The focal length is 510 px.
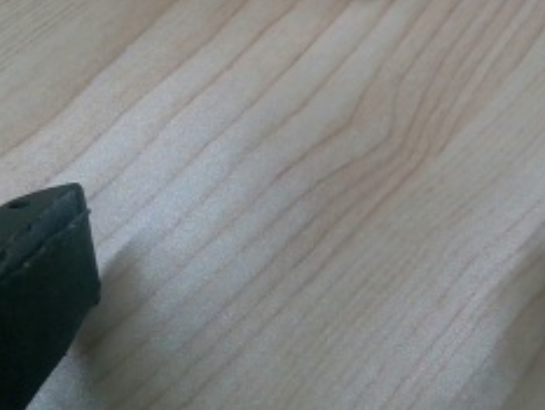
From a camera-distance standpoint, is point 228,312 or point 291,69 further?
point 291,69

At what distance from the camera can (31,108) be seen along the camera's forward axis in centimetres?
12.0

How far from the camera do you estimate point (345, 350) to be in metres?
0.094

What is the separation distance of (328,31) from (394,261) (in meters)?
0.060

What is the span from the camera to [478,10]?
12.4cm

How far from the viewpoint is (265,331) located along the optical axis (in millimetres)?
97

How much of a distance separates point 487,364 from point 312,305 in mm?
34

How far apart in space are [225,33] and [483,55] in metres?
0.062

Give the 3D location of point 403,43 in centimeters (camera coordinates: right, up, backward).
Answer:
(3.2, 3.9, -12.2)

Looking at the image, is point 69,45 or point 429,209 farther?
point 69,45

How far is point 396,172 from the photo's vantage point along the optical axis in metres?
0.108

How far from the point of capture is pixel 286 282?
0.100 meters

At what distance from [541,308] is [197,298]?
0.220 feet

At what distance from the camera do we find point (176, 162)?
0.112 meters

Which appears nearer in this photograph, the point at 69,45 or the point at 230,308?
the point at 230,308

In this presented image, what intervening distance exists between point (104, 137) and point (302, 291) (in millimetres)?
56

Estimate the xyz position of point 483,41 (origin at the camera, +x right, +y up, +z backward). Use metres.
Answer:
(0.051, 0.040, -0.120)

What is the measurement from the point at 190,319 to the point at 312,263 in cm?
2.6

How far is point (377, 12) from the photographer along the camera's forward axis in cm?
12.6

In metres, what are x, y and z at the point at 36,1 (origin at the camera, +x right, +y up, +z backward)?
(-0.060, 0.052, -0.133)

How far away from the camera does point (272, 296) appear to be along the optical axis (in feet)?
0.325
